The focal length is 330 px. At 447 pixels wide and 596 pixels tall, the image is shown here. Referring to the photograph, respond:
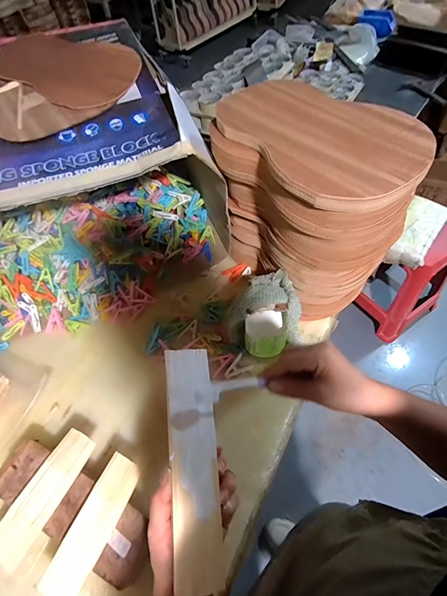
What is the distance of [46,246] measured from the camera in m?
0.74

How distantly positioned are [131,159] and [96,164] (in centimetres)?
5.5

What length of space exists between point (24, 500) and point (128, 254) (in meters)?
0.48

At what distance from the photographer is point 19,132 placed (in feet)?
1.81

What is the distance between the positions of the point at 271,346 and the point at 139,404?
10.58 inches

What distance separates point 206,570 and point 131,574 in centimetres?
17.8

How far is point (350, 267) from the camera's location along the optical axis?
53.8cm

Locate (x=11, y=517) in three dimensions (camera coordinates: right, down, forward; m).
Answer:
(-0.296, 0.308, 0.454)

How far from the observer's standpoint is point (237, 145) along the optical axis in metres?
0.51

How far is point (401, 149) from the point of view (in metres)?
0.46

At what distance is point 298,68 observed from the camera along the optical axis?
142.4 cm

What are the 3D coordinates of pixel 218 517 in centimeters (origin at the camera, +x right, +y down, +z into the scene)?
(-0.5, 22.9, 32.9)

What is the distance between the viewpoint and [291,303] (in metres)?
0.58

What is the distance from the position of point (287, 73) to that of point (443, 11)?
1.30m

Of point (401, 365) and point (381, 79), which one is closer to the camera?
point (381, 79)

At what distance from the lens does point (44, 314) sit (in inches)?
27.88

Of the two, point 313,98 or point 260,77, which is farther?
point 260,77

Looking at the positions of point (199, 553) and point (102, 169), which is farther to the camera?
point (102, 169)

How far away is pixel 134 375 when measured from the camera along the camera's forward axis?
0.64 m

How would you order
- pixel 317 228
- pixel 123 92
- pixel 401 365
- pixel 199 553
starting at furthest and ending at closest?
pixel 401 365
pixel 123 92
pixel 317 228
pixel 199 553

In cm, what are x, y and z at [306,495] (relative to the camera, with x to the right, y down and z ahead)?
(30.8, 73.8, 116.2)

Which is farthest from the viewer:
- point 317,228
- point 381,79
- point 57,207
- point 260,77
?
point 381,79

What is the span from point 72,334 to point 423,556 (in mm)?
669
